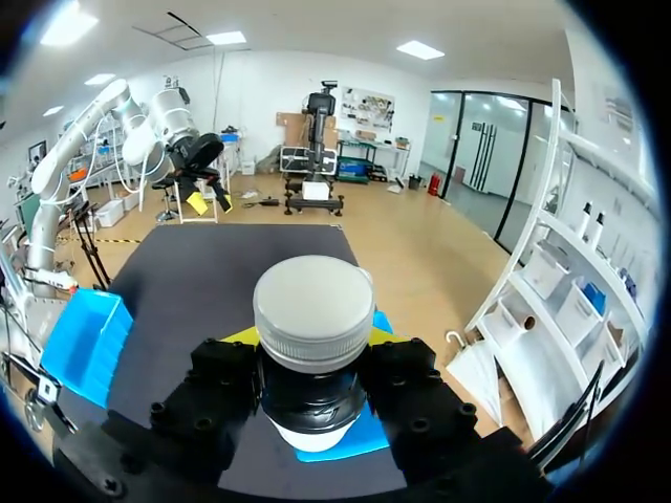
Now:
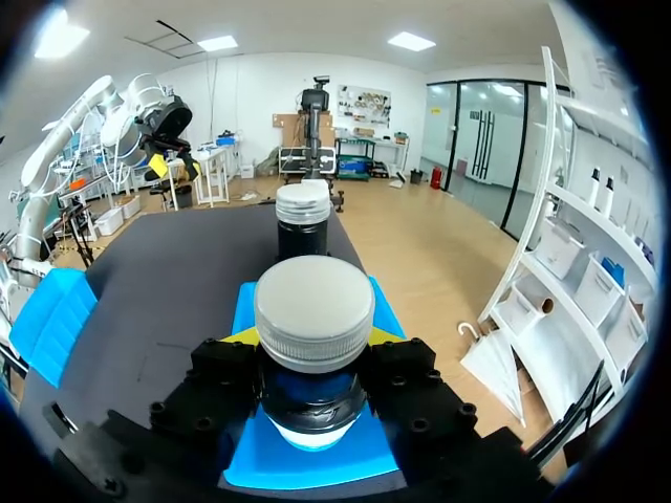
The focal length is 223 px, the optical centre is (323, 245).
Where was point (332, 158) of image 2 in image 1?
[334, 160]
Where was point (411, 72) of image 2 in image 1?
[416, 79]
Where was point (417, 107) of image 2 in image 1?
[420, 113]
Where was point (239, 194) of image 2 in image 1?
[240, 191]
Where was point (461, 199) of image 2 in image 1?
[458, 208]
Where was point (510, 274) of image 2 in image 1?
[498, 289]
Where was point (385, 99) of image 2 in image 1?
[389, 103]
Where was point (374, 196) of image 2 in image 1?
[373, 201]
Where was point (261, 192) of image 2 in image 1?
[262, 191]
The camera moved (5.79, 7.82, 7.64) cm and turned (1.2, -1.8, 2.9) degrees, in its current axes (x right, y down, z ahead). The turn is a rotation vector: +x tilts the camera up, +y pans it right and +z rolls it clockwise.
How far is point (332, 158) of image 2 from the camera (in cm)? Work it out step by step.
In image 1: (334, 160)
Lens distortion: small
Without the rotation = (334, 160) rotated by (-1.2, 1.8, -2.9) degrees = (337, 165)
Parallax in y = 165 - 158 = 7 px, too small to triangulate
Depth by eye ≈ 340.5 cm
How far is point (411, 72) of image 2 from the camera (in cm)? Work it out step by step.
In image 1: (416, 79)
Lens distortion: too large to triangulate
Depth by eye ≈ 327.8 cm
